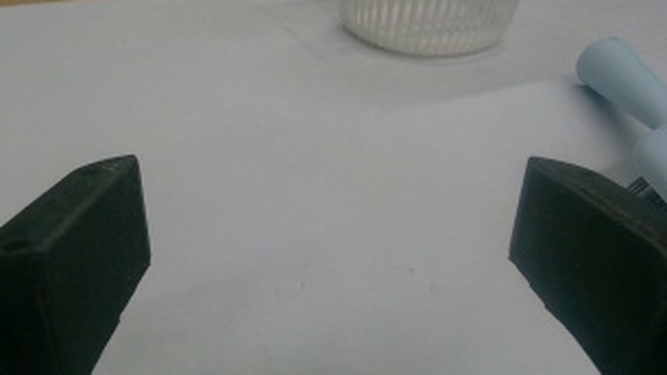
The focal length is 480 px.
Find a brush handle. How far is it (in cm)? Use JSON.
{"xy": [613, 70], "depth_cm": 26.7}
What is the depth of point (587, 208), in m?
0.082
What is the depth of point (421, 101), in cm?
27.8
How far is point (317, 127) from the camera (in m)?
0.249
